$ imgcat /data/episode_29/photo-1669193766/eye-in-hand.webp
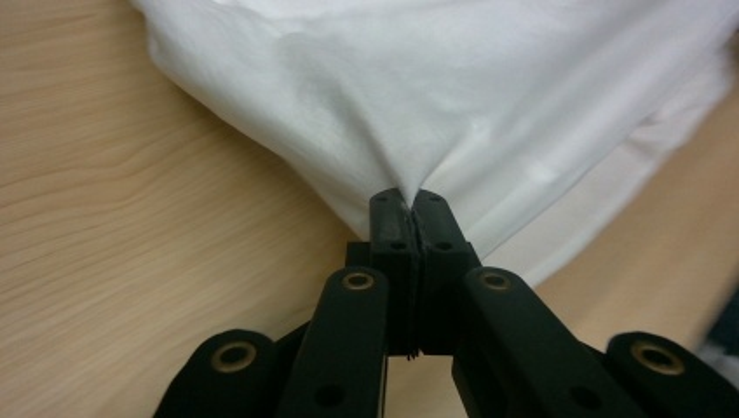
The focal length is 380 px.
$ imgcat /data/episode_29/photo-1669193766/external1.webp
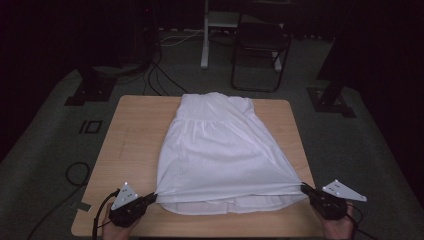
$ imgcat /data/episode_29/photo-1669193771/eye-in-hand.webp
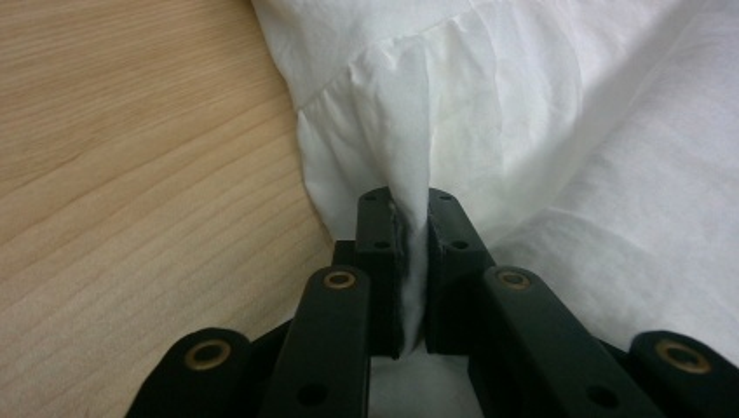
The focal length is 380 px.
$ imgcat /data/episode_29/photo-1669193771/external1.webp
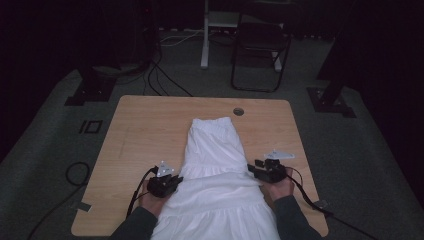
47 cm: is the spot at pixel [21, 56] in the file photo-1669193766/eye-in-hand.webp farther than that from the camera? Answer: no
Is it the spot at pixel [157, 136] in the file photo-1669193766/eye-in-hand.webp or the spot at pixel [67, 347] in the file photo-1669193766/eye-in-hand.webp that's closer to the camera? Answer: spot at pixel [67, 347] in the file photo-1669193766/eye-in-hand.webp
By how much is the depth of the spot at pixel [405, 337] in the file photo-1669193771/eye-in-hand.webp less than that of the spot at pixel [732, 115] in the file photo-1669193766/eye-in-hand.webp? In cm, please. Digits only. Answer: 22.3
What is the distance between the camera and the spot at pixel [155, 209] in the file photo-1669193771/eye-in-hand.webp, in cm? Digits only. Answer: 11.2
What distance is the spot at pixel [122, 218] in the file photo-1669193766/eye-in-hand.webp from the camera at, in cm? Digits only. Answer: 18.4
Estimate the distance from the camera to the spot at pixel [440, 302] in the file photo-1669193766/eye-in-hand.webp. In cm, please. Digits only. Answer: 8.1
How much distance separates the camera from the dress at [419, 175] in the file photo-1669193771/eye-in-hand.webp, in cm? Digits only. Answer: 9.4
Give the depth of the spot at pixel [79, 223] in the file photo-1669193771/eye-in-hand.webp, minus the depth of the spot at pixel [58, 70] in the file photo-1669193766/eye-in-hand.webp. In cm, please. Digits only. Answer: -13.4
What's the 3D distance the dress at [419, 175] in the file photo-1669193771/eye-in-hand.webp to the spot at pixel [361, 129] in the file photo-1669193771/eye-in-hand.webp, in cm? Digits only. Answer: 2.3
